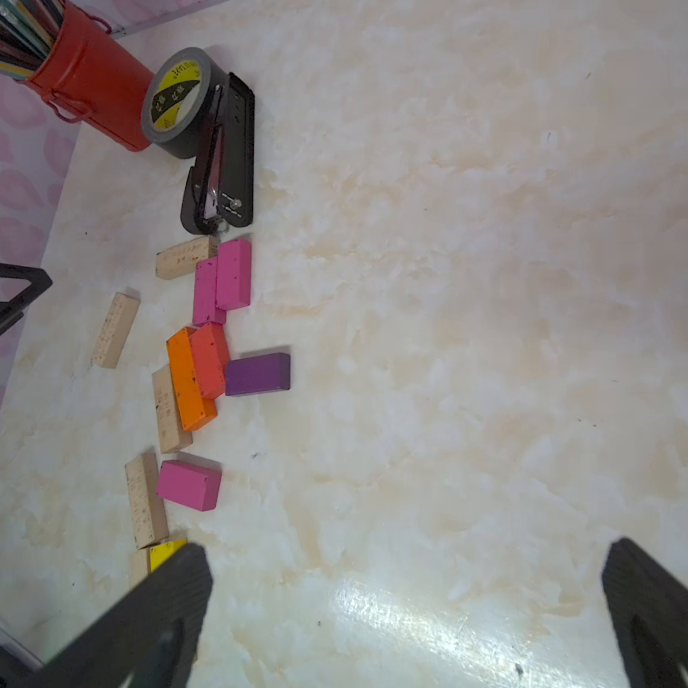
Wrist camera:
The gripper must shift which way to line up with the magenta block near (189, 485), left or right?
Left

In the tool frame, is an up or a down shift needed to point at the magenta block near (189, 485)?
Down

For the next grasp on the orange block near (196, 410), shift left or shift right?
Left

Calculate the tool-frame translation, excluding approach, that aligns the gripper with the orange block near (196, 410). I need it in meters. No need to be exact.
Left: 0.18 m, down: 0.13 m

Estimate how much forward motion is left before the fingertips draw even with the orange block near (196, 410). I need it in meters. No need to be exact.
~0.23 m

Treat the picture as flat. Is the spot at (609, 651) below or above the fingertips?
Below

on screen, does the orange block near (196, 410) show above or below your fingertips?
Above

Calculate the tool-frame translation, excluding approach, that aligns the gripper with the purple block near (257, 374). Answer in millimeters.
Left: 122 mm, down: 94 mm

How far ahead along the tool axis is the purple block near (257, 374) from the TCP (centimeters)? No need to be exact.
~23 cm

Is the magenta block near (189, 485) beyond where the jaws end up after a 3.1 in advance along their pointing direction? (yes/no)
Yes

